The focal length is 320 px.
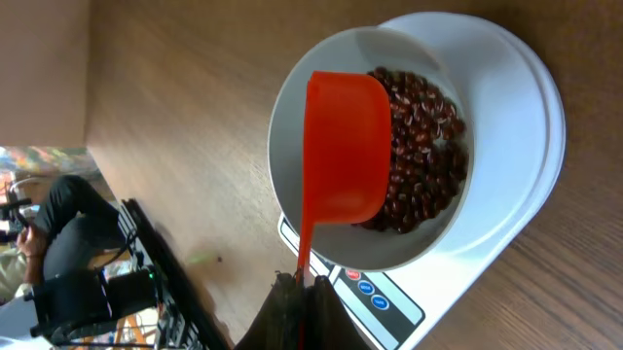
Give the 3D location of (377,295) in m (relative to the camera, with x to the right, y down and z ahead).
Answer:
(0.050, 0.089, 0.232)

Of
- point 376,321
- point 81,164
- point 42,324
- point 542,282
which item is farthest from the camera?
point 81,164

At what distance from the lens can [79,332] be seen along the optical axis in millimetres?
395

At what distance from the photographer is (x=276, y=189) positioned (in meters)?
0.197

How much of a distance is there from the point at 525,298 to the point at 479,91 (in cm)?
12.5

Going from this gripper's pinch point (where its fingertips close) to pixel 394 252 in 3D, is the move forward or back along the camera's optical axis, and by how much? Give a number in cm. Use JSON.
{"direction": "forward", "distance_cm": 6.6}

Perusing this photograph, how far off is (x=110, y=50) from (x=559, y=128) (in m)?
0.766

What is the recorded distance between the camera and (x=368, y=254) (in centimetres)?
17.0

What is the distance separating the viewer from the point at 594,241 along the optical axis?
6.36 inches

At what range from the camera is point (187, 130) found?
0.448 metres

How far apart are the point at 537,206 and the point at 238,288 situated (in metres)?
0.335

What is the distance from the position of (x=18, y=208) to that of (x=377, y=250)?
232.4 cm

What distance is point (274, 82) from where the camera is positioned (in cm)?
31.6

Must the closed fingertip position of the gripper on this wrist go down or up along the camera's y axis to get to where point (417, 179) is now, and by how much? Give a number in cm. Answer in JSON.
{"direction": "up", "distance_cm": 3.2}

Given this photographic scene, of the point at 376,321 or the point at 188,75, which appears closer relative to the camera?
the point at 376,321

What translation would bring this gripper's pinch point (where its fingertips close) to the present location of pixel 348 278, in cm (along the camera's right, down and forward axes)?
(3.1, 4.8, 15.6)

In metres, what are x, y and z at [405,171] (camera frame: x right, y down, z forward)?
(0.055, -0.002, 0.181)

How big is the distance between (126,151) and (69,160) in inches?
84.62

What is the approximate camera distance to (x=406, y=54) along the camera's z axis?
0.153 meters

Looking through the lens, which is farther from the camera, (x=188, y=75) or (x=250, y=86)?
(x=188, y=75)

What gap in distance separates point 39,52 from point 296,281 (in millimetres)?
897

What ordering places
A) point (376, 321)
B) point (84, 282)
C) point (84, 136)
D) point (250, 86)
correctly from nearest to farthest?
point (376, 321) < point (250, 86) < point (84, 282) < point (84, 136)

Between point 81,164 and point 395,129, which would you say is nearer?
point 395,129

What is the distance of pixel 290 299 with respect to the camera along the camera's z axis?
7.5cm

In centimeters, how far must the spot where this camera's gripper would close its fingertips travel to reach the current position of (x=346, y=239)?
9.4

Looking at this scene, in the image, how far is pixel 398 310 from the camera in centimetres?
22.0

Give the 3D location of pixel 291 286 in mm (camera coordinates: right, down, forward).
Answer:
(-5, 29, 83)
